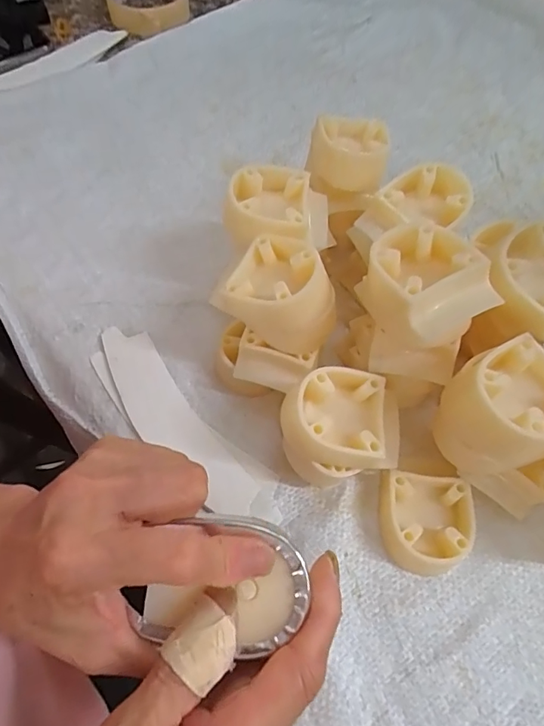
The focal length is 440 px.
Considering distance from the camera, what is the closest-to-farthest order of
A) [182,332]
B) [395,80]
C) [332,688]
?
[332,688], [182,332], [395,80]

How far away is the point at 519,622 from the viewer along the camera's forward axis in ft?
0.772

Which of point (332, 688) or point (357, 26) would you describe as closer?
point (332, 688)

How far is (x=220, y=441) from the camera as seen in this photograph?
0.887ft

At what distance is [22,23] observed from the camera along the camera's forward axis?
45.4 centimetres

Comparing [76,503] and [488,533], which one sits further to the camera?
[488,533]

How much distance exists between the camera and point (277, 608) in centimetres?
17.3

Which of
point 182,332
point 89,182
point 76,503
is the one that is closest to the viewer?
point 76,503

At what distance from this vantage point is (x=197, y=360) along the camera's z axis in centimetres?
29.6

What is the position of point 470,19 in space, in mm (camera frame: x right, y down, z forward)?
(218, -378, 489)

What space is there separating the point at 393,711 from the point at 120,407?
0.715ft

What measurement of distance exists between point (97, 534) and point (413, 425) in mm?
198

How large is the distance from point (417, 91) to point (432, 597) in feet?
1.454

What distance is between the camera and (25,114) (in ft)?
1.272

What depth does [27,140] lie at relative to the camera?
373mm

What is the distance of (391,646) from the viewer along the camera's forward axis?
0.229 m

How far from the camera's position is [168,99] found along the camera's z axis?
0.418 meters

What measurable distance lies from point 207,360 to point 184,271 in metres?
0.077

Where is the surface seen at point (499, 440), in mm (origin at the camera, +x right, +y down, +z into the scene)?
(99, 34, 193)

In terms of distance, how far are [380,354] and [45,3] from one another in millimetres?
504

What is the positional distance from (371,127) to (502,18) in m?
0.351

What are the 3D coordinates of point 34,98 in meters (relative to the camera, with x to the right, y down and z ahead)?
(-0.214, -0.238, 0.401)

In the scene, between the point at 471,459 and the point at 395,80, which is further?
the point at 395,80
